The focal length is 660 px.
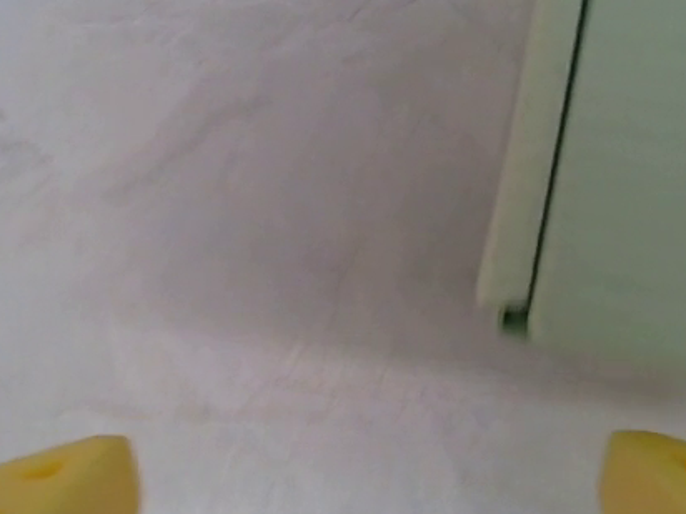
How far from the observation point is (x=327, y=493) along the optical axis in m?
0.131

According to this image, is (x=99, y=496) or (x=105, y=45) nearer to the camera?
(x=99, y=496)

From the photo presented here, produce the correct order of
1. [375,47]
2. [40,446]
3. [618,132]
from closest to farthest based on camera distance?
[618,132] < [375,47] < [40,446]

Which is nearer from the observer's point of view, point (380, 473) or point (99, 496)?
point (99, 496)

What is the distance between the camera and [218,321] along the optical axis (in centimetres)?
13.3

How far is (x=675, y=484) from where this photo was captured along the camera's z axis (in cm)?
7.4

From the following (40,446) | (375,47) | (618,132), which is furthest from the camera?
(40,446)

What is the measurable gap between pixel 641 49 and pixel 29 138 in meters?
0.121

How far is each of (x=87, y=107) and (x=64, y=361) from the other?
54mm

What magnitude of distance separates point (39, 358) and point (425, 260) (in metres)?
0.085

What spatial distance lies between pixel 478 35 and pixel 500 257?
0.057 metres

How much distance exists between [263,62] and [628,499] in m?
0.097

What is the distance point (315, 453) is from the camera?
5.16 inches

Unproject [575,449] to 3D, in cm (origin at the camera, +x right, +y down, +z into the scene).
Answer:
(4.3, 3.5, 12.1)

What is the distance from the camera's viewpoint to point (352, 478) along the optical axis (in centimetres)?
13.0

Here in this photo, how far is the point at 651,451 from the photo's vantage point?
82 millimetres

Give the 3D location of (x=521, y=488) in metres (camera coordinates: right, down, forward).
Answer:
(0.033, 0.043, 0.123)

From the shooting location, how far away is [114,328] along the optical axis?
13.8 centimetres

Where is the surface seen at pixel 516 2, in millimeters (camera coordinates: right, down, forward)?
(32, -47, 117)

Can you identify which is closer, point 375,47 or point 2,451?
point 375,47

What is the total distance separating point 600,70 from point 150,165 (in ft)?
0.298

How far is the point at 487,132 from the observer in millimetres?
120

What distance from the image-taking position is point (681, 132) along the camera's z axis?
0.244ft
